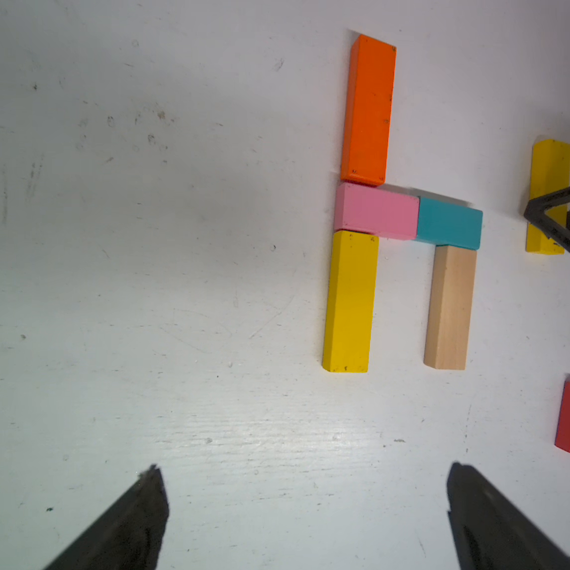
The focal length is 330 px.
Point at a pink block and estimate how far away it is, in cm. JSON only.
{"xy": [376, 212], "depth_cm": 22.7}
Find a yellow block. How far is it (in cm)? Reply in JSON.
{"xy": [353, 245], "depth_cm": 22.3}
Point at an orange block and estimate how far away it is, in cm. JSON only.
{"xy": [373, 54], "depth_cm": 22.3}
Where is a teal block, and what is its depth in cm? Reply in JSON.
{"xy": [449, 222], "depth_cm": 24.8}
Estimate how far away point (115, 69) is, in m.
0.19
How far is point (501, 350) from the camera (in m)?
0.29
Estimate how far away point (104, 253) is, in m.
0.19
